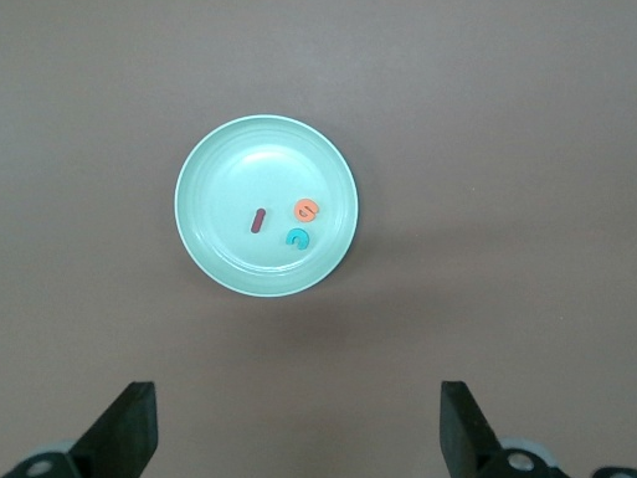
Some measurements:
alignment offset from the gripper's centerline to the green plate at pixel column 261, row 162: Left by 0.066 m, up by 0.083 m
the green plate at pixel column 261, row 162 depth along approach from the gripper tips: 0.373 m
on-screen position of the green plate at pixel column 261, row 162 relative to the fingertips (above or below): Above
